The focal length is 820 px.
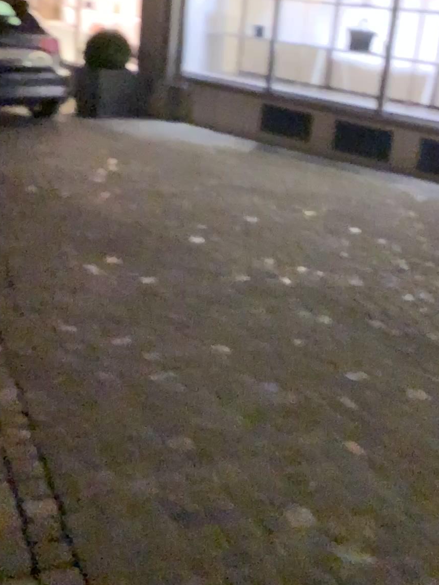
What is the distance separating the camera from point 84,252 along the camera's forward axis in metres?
4.70

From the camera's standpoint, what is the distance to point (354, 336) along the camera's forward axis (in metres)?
3.76

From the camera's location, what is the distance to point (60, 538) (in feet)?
7.38

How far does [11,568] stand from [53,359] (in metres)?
1.29

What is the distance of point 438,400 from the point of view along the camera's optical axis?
3.16 meters

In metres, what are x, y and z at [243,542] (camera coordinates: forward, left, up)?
(2.27, -0.07, -0.67)

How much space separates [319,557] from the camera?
7.27 feet

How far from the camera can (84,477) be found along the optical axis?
99.5 inches

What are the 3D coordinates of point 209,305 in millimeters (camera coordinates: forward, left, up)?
(4031, 48, -65)

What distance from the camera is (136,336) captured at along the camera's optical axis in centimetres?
362

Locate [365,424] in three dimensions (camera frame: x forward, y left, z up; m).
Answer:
(2.95, -0.53, -0.47)

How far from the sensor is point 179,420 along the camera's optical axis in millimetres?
2902

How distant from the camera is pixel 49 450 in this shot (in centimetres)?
266
